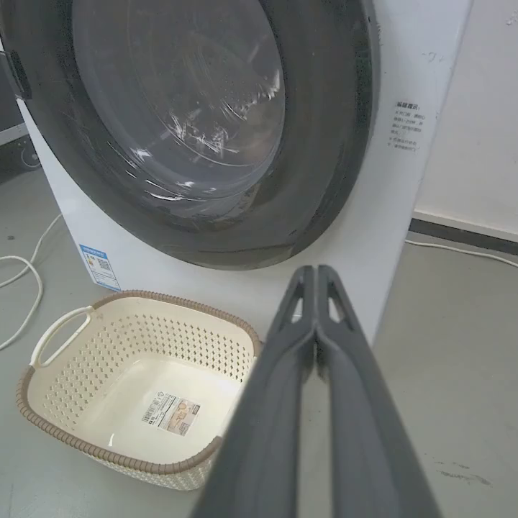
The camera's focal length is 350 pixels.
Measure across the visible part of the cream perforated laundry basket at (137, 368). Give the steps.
Physical size ~ 25.8 cm
Edge pixels: (99, 461), (168, 296)
Apparent size = sqrt((168 - 99)**2 + (461 - 296)**2) = 179 px
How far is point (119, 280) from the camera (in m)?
0.72
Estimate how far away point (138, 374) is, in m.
0.63
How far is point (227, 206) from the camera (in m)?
0.46
